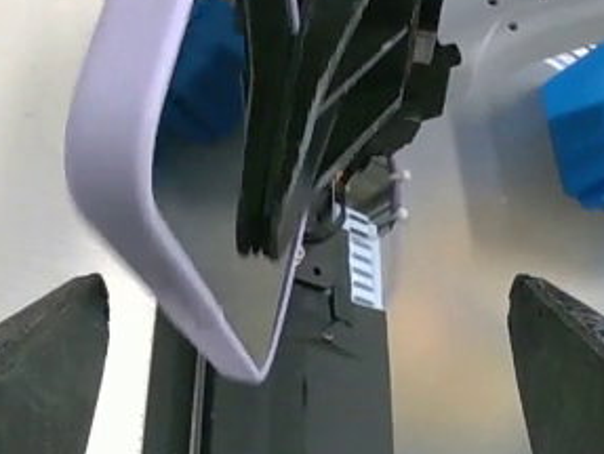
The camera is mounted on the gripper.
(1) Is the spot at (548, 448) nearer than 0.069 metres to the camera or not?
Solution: nope
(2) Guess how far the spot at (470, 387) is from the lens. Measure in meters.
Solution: 0.592
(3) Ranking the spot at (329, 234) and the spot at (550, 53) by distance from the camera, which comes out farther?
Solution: spot at (329, 234)
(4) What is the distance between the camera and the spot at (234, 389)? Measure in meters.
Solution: 0.463
